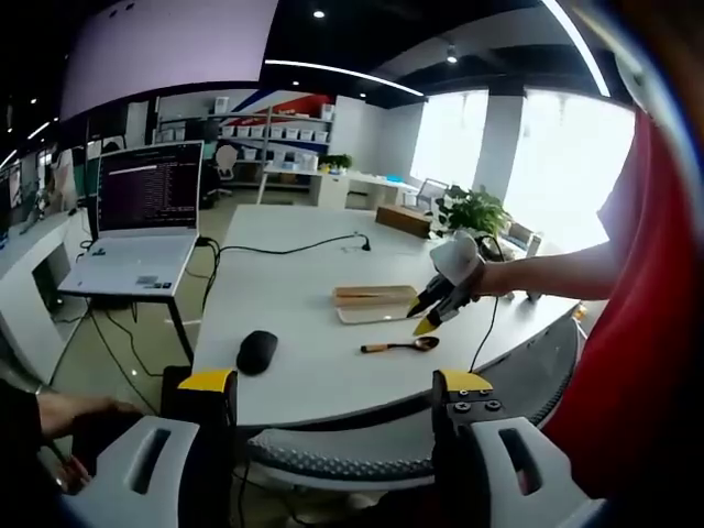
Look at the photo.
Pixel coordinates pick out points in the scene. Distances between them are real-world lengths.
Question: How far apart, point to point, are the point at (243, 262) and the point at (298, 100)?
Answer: ~5.72 m

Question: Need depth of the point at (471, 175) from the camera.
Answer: ~2.86 m

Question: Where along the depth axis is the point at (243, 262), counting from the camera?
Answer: ~0.68 m

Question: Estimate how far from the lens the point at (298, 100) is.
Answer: ~4.60 m

